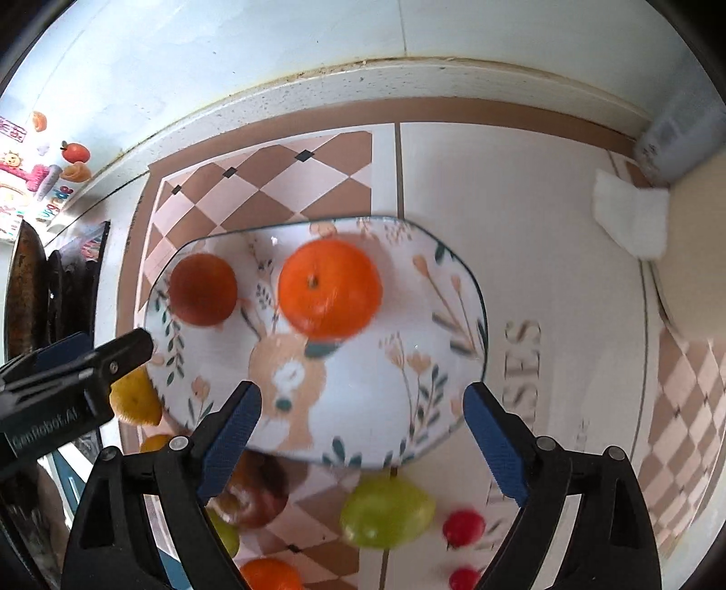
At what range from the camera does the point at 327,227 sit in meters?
0.18

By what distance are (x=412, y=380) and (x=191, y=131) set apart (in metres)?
0.34

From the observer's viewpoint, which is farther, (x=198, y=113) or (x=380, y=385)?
(x=198, y=113)

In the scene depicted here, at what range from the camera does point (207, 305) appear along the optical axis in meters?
0.17

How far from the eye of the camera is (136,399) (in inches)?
7.22

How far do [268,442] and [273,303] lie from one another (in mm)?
102

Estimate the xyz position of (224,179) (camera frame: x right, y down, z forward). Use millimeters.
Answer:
(-139, -131, 240)

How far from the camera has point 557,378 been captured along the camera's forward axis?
0.541 ft

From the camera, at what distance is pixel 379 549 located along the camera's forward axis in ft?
0.44

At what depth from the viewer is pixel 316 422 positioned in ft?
0.60

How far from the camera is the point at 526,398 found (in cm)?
16.8

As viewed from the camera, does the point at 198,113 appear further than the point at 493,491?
Yes

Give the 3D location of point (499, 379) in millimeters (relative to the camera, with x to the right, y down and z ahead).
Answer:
(96, 50, 174)

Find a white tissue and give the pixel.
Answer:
[631,217]

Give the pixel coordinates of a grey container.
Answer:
(681, 135)

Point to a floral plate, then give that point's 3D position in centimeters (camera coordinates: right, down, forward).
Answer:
(364,362), at (0.2, 3.6, 18.6)

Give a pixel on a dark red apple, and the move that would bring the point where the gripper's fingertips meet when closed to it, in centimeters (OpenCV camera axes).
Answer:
[257, 493], offset (-7.0, 8.5, 1.7)

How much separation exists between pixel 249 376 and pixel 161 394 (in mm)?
94

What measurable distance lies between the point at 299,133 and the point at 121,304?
0.958 ft

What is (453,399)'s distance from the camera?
15.9cm

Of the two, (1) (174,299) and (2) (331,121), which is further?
(2) (331,121)
